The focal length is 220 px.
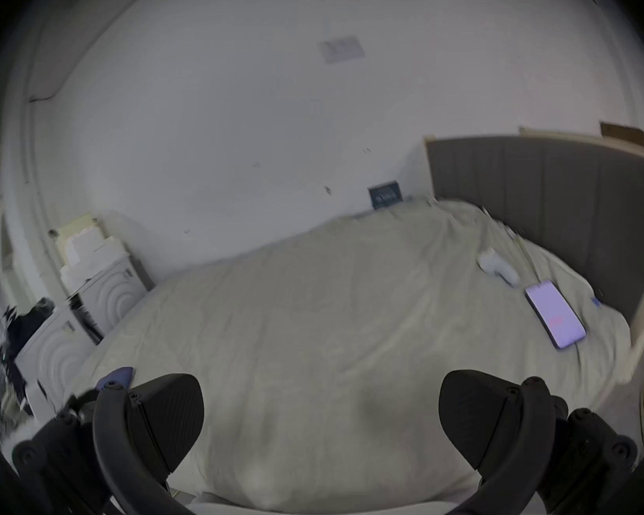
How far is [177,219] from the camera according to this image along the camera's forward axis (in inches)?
51.74

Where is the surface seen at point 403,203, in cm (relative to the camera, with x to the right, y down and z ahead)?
(42.2, -27.9, 108.3)

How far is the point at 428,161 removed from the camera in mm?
1034

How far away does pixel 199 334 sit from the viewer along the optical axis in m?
0.619

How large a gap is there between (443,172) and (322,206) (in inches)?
26.74

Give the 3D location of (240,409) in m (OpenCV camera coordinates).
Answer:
(-0.163, 0.297, 0.353)

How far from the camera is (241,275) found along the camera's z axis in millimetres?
955

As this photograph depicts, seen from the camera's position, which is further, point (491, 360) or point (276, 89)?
point (276, 89)

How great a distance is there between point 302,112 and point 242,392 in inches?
49.21

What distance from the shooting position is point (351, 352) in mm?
408

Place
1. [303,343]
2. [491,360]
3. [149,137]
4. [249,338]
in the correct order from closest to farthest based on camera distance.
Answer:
[491,360]
[303,343]
[249,338]
[149,137]

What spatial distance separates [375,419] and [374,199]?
44.85 inches

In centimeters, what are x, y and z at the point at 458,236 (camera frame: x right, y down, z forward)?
(41.7, -6.6, 59.7)

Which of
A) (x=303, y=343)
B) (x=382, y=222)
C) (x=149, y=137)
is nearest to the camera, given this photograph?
(x=303, y=343)

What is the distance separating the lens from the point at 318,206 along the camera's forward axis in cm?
126.3

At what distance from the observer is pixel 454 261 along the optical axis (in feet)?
1.682

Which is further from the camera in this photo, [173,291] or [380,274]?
[173,291]

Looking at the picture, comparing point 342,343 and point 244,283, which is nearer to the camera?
point 342,343

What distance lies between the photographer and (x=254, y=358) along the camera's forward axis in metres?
0.470

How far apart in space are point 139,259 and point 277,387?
1808 millimetres

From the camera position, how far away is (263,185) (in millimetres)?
1220

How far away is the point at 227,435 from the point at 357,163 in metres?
1.258

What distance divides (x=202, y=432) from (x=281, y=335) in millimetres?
294
